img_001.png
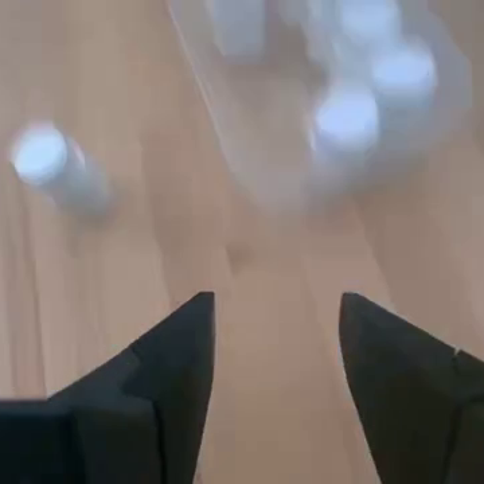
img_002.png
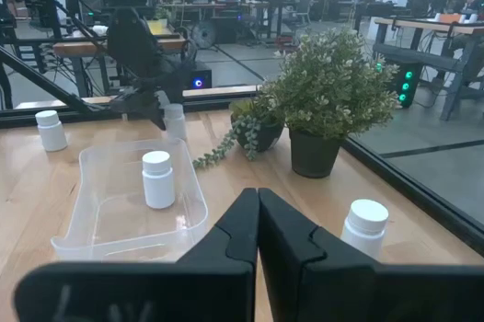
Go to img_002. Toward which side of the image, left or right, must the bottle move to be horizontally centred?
right

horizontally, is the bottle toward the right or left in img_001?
left

